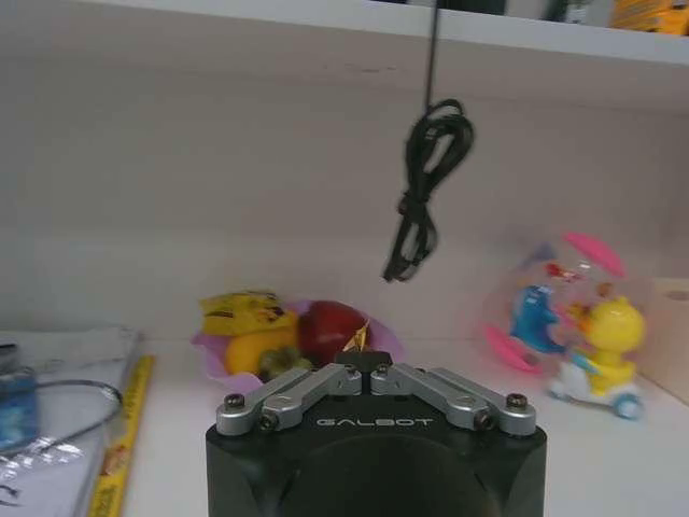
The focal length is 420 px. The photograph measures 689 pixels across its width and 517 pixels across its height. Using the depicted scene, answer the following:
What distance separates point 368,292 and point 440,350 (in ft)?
0.41

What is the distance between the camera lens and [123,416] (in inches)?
14.74

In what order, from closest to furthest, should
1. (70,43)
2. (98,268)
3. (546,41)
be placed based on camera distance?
(546,41) → (70,43) → (98,268)

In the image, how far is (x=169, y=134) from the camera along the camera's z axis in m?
0.49

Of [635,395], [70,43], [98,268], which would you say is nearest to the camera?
[70,43]

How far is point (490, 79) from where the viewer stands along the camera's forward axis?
1.295ft

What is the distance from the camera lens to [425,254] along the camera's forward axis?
31.9 cm

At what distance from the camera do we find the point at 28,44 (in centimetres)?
36.9

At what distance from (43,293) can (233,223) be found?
0.25 m

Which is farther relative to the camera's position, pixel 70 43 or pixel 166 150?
pixel 166 150

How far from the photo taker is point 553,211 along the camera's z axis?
570 millimetres

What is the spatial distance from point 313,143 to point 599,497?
0.44m

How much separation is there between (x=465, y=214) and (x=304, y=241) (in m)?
0.21

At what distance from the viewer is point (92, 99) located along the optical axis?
46.7cm

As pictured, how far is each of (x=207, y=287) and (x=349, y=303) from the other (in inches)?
7.34

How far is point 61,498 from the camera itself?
286 millimetres

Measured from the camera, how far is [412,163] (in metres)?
0.26

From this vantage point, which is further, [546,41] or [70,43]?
[70,43]

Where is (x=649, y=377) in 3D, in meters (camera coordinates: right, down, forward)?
(0.389, 0.144, 0.524)

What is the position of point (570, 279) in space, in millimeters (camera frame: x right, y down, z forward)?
(257, 19, 467)

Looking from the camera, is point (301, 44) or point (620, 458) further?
point (620, 458)

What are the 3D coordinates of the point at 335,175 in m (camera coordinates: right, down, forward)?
(-0.005, -0.108, 0.521)

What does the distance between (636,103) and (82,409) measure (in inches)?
25.73
